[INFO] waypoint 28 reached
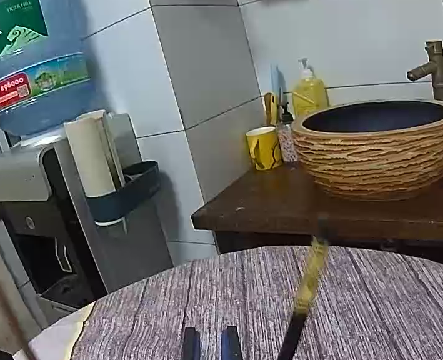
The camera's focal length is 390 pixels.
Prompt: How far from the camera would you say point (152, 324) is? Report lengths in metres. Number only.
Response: 0.496

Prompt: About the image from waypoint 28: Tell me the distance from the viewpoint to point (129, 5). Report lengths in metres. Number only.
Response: 0.812

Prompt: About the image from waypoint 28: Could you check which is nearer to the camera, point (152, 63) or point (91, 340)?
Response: point (91, 340)

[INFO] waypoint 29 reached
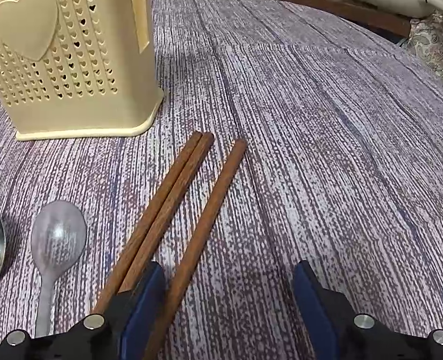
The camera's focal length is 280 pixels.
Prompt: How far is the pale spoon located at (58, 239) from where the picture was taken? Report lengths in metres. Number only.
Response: 0.123

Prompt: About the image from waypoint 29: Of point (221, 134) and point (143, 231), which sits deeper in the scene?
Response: point (221, 134)

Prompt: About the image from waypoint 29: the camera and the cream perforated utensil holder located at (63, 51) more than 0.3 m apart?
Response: Nope

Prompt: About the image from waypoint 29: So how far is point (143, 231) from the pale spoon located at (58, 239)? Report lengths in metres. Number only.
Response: 0.045

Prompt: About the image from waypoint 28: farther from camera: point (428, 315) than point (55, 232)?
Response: Nope

